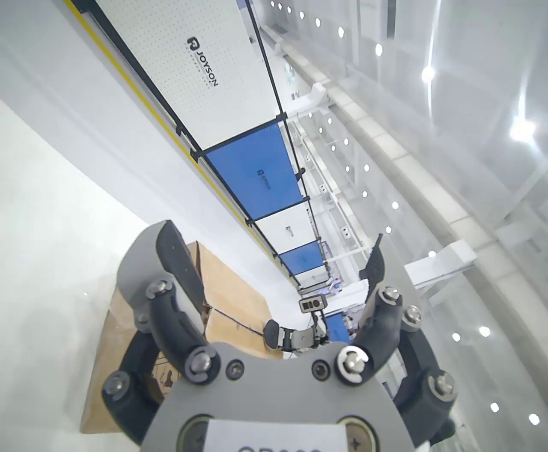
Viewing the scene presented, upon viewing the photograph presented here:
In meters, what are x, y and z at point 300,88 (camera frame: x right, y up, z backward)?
(1.049, 6.895, -10.018)

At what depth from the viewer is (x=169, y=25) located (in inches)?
58.82

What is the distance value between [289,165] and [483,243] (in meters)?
7.452

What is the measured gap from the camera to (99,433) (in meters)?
0.208

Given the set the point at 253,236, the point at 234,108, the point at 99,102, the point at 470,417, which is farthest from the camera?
the point at 470,417

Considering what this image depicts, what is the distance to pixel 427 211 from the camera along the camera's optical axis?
7613 millimetres

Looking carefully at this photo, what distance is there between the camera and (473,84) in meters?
5.217

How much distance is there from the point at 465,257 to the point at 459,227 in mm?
1194

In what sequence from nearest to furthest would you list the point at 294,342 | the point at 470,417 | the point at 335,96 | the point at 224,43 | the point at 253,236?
1. the point at 294,342
2. the point at 224,43
3. the point at 253,236
4. the point at 470,417
5. the point at 335,96

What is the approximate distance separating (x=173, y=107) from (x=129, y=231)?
2111mm

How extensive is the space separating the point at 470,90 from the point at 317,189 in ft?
20.343

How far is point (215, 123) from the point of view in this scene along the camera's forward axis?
2.190 m

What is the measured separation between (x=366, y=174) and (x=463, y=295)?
6192mm

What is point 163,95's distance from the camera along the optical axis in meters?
1.874

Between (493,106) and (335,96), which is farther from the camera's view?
(335,96)

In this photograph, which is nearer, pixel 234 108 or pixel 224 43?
pixel 224 43

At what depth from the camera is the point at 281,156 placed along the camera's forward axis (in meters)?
2.701

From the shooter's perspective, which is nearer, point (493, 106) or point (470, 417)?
point (493, 106)

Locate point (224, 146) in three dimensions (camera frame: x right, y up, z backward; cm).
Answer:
(-65.4, 95.8, -241.8)

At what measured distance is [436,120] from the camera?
267.68 inches

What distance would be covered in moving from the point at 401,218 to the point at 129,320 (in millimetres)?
9955

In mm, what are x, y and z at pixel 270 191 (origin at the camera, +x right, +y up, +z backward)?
(-130, 538, -3166)

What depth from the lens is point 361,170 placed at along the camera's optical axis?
9.795 metres
